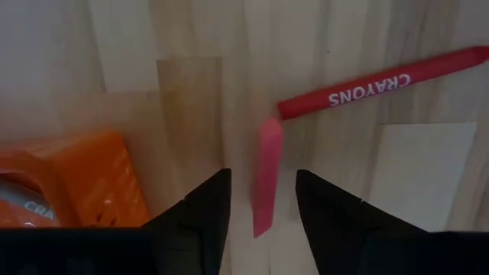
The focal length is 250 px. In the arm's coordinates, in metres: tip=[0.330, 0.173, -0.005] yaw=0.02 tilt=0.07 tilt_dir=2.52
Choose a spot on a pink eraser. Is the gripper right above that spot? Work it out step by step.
Pink eraser: at (267, 176)
Where the gripper would land: (268, 176)
Gap right in the picture ≈ -0.001 m
Gap up in the picture ≈ 0.000 m
Picture right, in the arm's axes = (cos(yaw), sin(yaw)) = (cos(0.02), sin(0.02)) = (1.000, 0.020)
Picture up, in the arm's axes = (-sin(yaw), cos(yaw)) = (-0.020, 1.000)
Move = gap right × picture right + gap up × picture up = -0.001 × (1.000, 0.020) + 0.000 × (-0.020, 1.000) = (-0.001, 0.000) m
Target = tip + move = (0.330, 0.173) + (-0.001, 0.000) = (0.329, 0.173) m
Length of the move = √((-0.001)² + 0.000²) = 0.001 m
Lined up (within 0.02 m)? 0.001 < 0.02, so yes
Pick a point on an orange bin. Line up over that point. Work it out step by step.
Orange bin: at (72, 179)
Where the gripper would land: (268, 176)
Gap right in the picture ≈ -0.058 m
Gap up in the picture ≈ 0.019 m
Picture right, in the arm's axes = (cos(yaw), sin(yaw)) = (cos(0.02), sin(0.02)) = (1.000, 0.020)
Picture up, in the arm's axes = (-sin(yaw), cos(yaw)) = (-0.020, 1.000)
Move = gap right × picture right + gap up × picture up = -0.058 × (1.000, 0.020) + 0.019 × (-0.020, 1.000) = (-0.058, 0.018) m
Target = tip + move = (0.330, 0.173) + (-0.058, 0.018) = (0.272, 0.191) m
Length of the move = √((-0.058)² + 0.018²) = 0.061 m
Lined up before moving (within 0.02 m)? 0.061 ≥ 0.02, so no
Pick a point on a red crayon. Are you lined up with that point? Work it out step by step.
Red crayon: at (382, 81)
Where the gripper would land: (268, 176)
Gap right in the picture ≈ 0.045 m
Gap up in the picture ≈ 0.044 m
Picture right, in the arm's axes = (cos(yaw), sin(yaw)) = (cos(0.02), sin(0.02)) = (1.000, 0.020)
Picture up, in the arm's axes = (-sin(yaw), cos(yaw)) = (-0.020, 1.000)
Move = gap right × picture right + gap up × picture up = 0.045 × (1.000, 0.020) + 0.044 × (-0.020, 1.000) = (0.044, 0.045) m
Target = tip + move = (0.330, 0.173) + (0.044, 0.045) = (0.374, 0.218) m
Length of the move = √(0.044² + 0.045²) = 0.063 m
Lined up (within 0.02 m)? 0.063 ≥ 0.02, so no
